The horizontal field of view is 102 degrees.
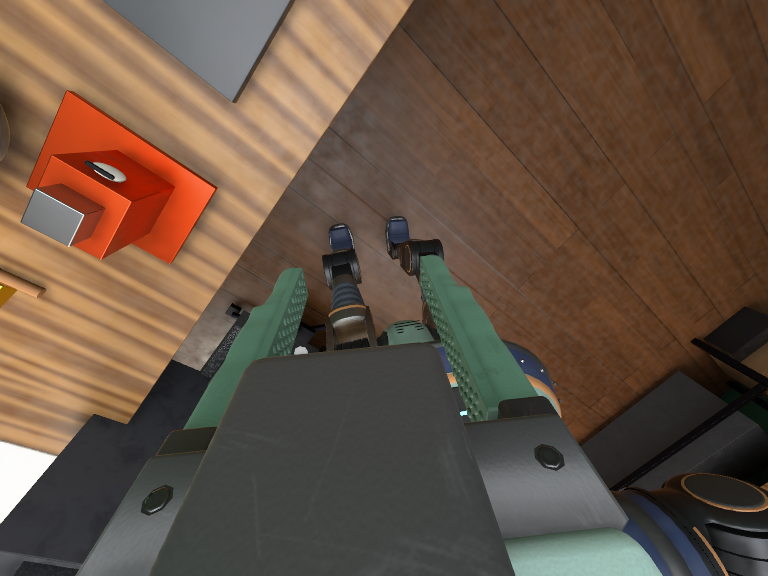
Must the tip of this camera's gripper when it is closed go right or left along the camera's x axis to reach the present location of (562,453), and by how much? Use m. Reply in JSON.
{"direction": "right", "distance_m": 0.042}

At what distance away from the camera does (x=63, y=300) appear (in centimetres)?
59.0

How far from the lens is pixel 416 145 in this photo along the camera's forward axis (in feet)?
4.22

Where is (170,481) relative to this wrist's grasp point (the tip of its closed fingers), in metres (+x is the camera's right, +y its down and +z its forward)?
(-0.027, 0.041, -0.112)

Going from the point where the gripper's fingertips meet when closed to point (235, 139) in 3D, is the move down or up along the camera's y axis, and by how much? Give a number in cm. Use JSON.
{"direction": "up", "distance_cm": 23.9}

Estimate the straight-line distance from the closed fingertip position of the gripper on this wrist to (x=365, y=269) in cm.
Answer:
132.8

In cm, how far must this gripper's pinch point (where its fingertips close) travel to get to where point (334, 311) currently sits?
61.8

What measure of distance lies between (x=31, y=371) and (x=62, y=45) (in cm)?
61.3

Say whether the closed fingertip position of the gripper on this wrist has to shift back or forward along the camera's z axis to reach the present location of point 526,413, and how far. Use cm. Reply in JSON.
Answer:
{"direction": "back", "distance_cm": 9.5}

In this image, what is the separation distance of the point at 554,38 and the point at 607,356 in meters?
1.79

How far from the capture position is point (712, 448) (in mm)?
1792

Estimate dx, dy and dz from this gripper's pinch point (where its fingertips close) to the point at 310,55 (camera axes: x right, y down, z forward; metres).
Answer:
(-0.103, -0.353, 0.318)

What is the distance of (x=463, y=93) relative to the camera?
48.39 inches

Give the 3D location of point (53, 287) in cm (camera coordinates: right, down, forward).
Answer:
(-60.8, -0.1, 57.7)

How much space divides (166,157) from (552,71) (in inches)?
55.70

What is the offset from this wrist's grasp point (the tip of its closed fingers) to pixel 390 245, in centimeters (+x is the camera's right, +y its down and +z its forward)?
(4.0, -18.0, 121.1)

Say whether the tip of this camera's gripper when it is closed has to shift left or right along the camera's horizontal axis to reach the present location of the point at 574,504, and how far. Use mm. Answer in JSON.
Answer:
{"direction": "right", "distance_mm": 40}

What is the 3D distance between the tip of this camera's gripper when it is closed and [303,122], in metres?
0.46

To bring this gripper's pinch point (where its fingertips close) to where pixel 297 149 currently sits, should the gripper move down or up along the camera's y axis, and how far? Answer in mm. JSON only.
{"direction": "up", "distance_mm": 232}

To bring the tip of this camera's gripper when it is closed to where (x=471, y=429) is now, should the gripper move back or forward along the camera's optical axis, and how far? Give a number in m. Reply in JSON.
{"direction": "back", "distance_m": 0.108}
